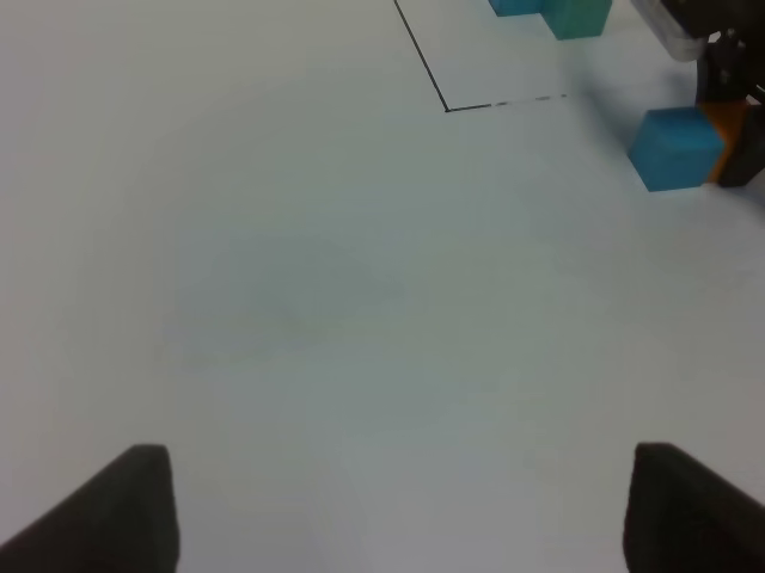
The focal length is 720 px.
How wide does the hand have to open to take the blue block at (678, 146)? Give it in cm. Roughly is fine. About 6cm.
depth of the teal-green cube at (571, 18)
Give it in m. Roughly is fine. Looks like 0.58m.
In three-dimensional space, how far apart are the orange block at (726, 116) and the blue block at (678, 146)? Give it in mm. approx 43mm
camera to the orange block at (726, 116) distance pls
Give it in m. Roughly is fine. About 0.47m from the camera.
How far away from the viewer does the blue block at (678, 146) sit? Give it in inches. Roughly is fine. It's roughly 18in from the lens.
